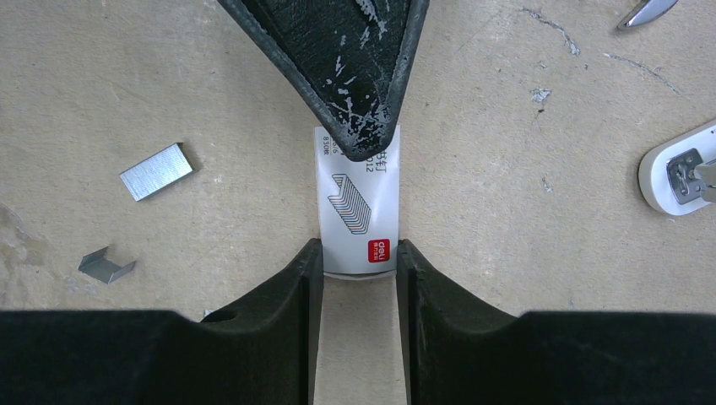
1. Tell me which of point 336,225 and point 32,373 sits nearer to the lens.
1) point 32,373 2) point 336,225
1
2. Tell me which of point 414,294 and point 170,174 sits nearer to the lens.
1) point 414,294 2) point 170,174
1
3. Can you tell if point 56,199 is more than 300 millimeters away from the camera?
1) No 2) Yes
1
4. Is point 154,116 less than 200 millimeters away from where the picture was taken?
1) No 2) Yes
2
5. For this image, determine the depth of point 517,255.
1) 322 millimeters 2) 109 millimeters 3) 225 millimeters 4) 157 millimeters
4
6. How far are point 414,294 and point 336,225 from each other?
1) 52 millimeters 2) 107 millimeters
1
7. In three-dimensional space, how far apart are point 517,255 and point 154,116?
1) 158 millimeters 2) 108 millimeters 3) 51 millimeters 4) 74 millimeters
1
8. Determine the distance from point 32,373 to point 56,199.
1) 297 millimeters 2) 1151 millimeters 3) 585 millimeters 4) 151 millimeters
4
